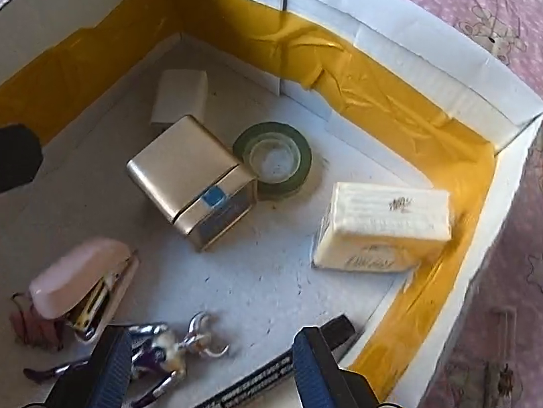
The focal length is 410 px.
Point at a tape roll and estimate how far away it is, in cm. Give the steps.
Pixel: (274, 160)
Edge pixels: (255, 124), (298, 190)
Size in pixels = sqrt((298 - 255)^2 + (190 - 124)^2) = 79 px
Real size ≈ 4.8 cm
Distance = focal length * real size / size in pixels = 410 * 4.8 / 79 = 24.9 cm
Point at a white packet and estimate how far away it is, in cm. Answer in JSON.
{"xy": [381, 227], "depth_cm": 15.8}
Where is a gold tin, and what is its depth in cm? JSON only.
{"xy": [191, 180], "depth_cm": 20.1}
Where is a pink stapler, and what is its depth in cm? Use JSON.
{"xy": [84, 287], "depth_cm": 21.8}
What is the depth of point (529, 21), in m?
0.263
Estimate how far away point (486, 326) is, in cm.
20.7
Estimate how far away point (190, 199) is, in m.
0.199
